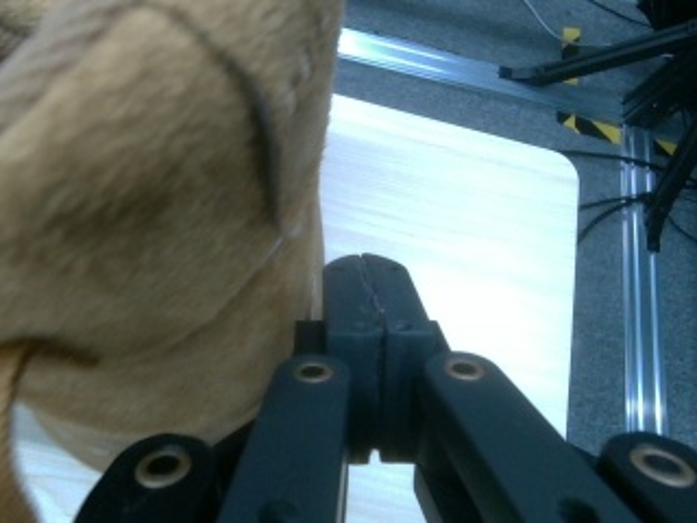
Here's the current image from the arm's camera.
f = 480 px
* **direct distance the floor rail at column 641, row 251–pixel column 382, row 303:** 133.9 centimeters
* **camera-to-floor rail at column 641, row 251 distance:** 122.1 centimeters
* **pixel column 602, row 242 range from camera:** 121.1 centimeters
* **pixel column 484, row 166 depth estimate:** 41.7 centimeters
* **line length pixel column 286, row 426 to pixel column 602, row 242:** 131.5 centimeters
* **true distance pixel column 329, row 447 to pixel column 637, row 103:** 153.0 centimeters
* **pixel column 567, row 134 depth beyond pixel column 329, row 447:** 123.2 centimeters
